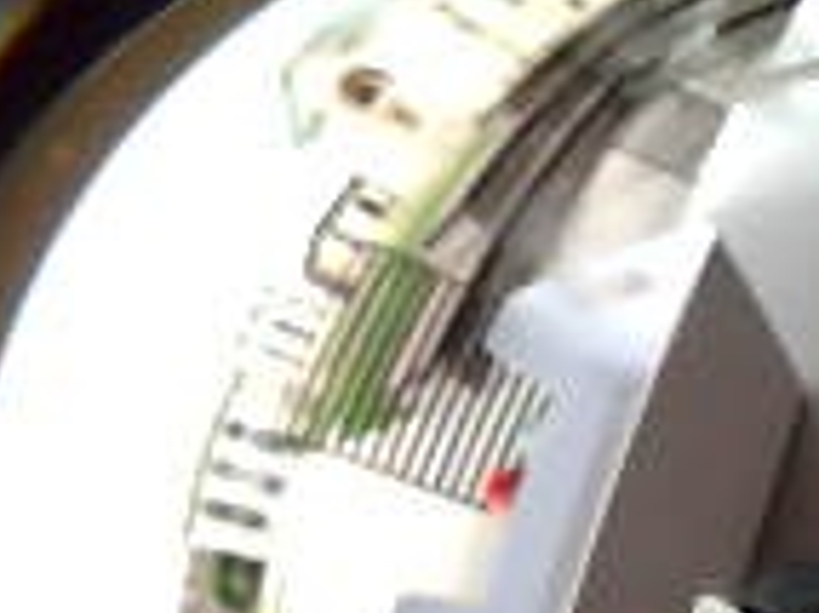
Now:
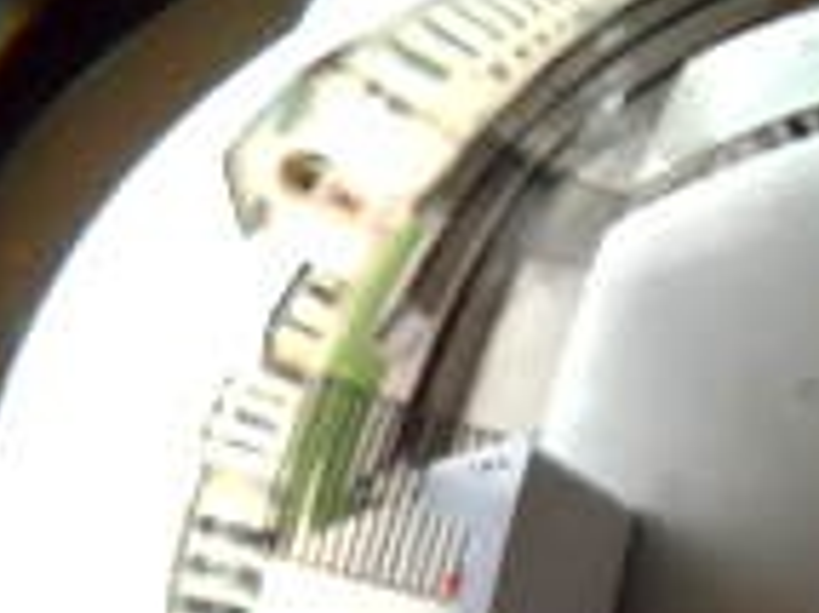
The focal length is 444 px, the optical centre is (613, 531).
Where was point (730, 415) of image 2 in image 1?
out of view
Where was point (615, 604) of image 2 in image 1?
[785, 518]
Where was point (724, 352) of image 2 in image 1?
out of view
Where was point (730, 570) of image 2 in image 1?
out of view
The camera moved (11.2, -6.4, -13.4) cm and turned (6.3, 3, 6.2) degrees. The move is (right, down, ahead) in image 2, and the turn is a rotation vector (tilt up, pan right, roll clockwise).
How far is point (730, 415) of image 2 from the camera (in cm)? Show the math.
Match in image 1: out of view, so can't triangulate
Estimated depth ≈ 44.3 cm
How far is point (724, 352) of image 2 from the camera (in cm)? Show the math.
Match in image 1: out of view, so can't triangulate
Estimated depth ≈ 47.4 cm
